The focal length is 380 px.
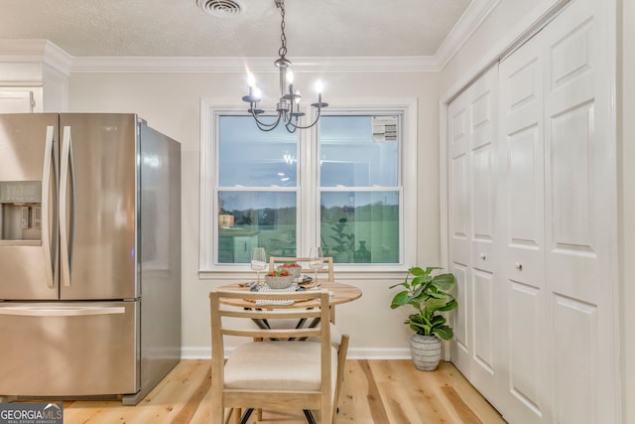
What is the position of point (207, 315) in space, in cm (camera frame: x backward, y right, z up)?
(-334, -96, -91)

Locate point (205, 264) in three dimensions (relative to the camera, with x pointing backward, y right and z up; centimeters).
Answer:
(-337, -99, -47)

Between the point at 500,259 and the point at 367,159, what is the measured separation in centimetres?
156

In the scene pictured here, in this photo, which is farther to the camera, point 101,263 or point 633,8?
point 101,263

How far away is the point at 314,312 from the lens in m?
1.64

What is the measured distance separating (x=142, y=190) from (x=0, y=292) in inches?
44.1

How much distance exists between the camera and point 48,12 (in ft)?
8.48

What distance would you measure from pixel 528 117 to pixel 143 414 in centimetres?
283

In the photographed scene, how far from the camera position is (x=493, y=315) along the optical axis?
240cm

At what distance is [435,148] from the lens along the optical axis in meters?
3.36

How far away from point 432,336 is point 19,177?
3.17m

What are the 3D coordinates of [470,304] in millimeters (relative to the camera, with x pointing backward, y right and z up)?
(-2758, 1112, -669)

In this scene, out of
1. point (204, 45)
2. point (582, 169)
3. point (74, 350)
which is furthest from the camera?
point (204, 45)

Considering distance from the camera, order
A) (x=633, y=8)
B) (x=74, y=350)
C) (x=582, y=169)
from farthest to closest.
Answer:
(x=74, y=350)
(x=582, y=169)
(x=633, y=8)

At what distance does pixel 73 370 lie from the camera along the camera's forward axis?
8.09 feet

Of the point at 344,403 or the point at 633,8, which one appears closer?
the point at 633,8

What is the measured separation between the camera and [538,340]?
191 centimetres

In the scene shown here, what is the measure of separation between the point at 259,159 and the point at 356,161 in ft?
2.93

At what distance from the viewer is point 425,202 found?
3.36 meters

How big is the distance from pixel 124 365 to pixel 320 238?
178 centimetres

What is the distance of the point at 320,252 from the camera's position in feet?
8.90

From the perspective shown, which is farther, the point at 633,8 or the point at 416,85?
the point at 416,85

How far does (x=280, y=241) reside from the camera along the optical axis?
3.46 m
